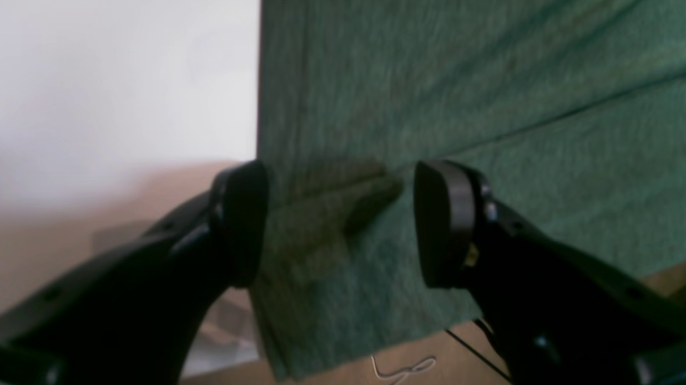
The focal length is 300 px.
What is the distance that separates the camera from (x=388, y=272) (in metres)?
0.140

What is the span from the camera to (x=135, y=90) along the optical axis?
0.106 metres

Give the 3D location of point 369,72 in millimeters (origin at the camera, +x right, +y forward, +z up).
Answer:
(11, 120, 48)

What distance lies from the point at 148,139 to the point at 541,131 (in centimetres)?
16.1

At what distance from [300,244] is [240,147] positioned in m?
0.047

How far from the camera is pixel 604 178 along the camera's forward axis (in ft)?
0.472

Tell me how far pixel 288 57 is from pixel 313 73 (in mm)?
11

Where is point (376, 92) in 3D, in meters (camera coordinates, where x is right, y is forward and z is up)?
(0.013, 0.122, 0.040)

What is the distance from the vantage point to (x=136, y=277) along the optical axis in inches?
2.33

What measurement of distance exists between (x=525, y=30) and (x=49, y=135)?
0.616 ft

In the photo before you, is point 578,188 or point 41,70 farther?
point 578,188

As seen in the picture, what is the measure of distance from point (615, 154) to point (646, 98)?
0.131ft

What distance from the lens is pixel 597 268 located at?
0.057 meters

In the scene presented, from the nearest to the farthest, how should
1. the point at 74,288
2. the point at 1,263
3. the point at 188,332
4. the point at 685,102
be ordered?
the point at 74,288 < the point at 188,332 < the point at 1,263 < the point at 685,102

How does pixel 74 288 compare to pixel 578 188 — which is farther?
pixel 578 188

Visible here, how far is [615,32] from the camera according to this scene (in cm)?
14.4

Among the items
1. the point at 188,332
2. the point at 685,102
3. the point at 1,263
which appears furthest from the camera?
the point at 685,102

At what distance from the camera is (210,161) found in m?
0.118

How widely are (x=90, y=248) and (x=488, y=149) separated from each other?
0.163m

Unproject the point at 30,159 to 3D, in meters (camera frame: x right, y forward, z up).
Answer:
(-0.108, 0.104, 0.011)

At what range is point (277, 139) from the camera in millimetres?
120

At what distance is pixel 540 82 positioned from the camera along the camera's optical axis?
0.431 feet
